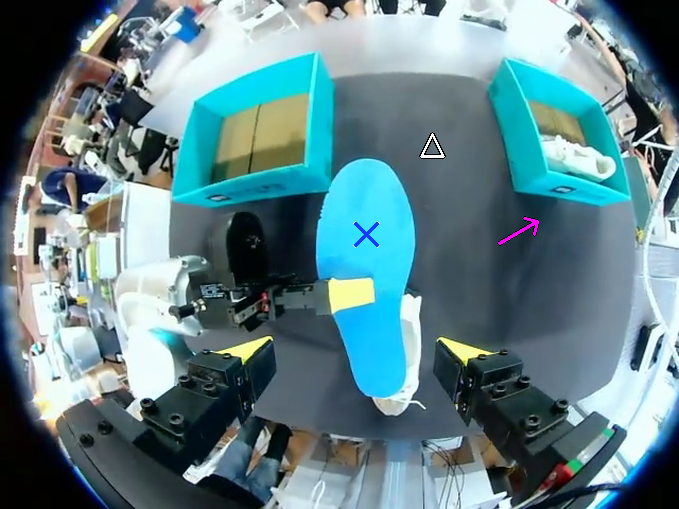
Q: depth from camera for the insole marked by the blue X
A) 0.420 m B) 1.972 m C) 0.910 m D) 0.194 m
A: D) 0.194 m
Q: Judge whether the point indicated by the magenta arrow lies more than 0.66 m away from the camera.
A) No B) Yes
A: A) No
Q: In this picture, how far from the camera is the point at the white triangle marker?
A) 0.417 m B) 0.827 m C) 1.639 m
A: A) 0.417 m
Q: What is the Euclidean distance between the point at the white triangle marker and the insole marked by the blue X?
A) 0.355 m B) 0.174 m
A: A) 0.355 m
